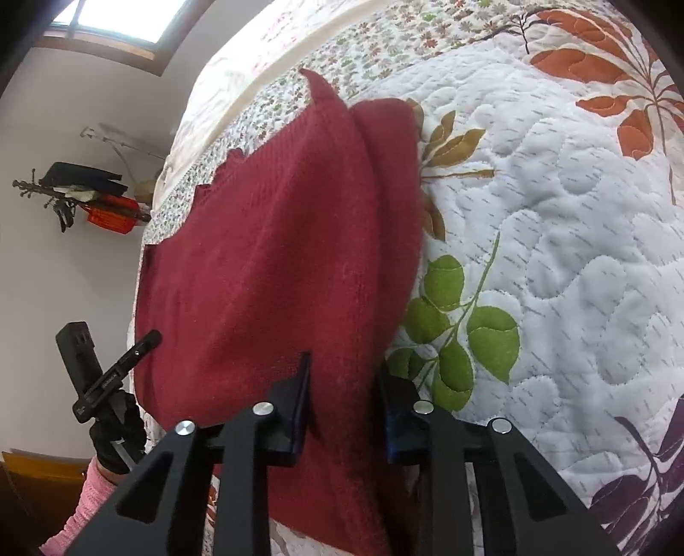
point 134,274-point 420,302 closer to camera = point 420,302
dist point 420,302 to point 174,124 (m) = 2.59
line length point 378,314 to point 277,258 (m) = 0.06
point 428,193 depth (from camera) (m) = 0.12
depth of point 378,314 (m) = 0.11
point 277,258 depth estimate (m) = 0.13
